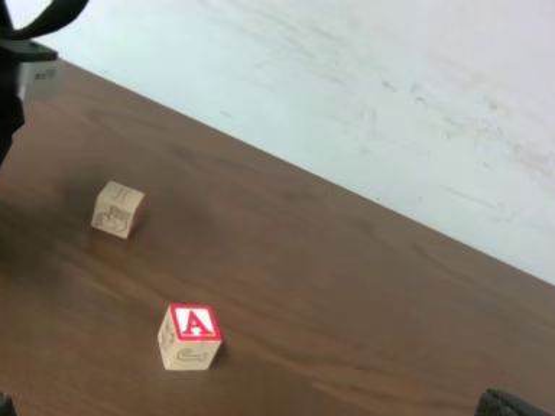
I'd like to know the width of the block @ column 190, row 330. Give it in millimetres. 40 mm
